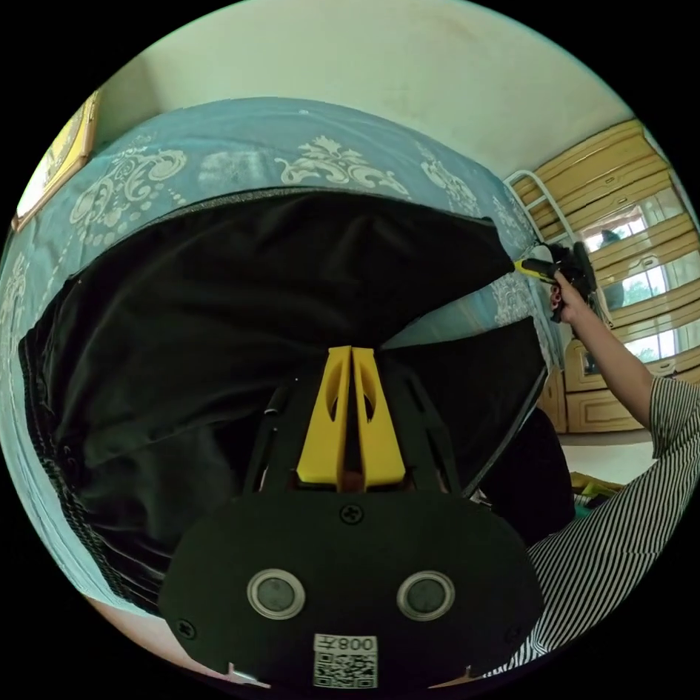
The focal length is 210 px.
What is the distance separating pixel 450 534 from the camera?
0.125 feet

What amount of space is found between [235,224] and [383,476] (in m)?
0.276

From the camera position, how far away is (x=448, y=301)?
0.997ft

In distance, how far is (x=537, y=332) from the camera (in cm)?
48.4

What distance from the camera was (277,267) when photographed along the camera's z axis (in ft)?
0.682

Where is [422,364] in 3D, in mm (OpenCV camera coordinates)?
(91, 17, 251)

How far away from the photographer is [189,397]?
0.149 m

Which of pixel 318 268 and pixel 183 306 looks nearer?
pixel 183 306

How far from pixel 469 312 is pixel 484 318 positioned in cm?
5.3

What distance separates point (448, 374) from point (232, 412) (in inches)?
10.12

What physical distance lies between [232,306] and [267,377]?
0.262 ft

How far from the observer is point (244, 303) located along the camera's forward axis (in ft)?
0.616

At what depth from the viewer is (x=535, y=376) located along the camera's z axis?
0.410 metres

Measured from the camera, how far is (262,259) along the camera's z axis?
0.668 ft

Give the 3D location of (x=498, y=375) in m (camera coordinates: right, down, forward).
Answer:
(0.270, 0.043, 0.319)

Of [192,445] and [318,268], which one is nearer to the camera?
[192,445]

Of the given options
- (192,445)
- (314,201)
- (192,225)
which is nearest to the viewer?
(192,445)

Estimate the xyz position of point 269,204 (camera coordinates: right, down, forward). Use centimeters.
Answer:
(-10.3, -18.5, 21.6)

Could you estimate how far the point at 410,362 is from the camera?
0.798 ft

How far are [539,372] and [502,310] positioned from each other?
0.231m

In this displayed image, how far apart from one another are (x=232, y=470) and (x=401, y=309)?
25.4cm

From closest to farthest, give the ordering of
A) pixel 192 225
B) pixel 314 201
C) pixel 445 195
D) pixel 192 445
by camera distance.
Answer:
pixel 192 445
pixel 192 225
pixel 314 201
pixel 445 195
